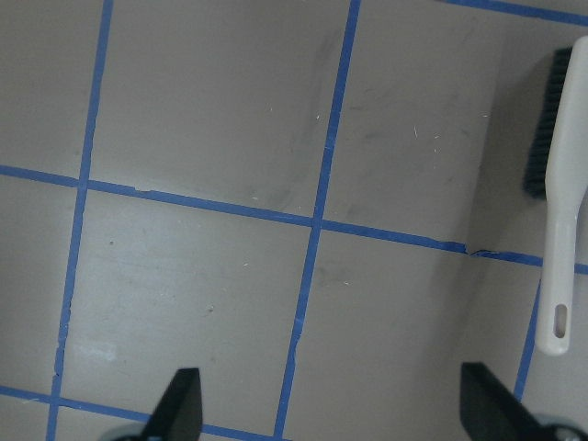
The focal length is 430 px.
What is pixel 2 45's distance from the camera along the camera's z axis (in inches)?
16.84

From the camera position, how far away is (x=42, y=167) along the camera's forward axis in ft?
1.44

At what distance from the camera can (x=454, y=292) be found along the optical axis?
0.44 m

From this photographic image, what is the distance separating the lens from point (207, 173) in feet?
1.42

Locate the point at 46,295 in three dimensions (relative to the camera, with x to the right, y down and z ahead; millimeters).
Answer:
(-263, 78, 450)

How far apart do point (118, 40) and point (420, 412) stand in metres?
0.49

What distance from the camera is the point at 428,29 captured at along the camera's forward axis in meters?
0.41

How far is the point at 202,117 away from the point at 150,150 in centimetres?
6.3

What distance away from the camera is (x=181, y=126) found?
0.43 metres

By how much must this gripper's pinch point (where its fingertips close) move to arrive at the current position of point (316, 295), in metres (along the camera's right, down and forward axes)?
(0.010, 0.018, 0.281)

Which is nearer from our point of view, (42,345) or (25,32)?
(25,32)

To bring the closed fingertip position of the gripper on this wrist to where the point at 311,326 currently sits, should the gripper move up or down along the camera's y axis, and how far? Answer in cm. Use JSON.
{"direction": "down", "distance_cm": 5.1}

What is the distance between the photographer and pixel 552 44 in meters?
0.41

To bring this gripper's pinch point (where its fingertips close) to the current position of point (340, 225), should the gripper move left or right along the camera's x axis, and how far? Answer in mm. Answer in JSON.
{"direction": "right", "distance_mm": 34}

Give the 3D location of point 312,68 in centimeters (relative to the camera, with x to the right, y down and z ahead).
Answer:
(1.7, -15.2, 42.1)

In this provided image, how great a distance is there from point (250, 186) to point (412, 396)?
278 millimetres

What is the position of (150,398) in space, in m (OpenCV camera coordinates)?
(-0.155, 0.189, 0.456)

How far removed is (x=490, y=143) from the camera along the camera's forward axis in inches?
16.60

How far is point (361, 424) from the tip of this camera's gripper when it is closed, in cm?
33.6

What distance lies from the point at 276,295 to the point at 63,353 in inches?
9.33

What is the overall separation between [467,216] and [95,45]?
410 millimetres

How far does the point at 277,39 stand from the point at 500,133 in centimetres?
23.9

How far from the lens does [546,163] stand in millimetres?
418
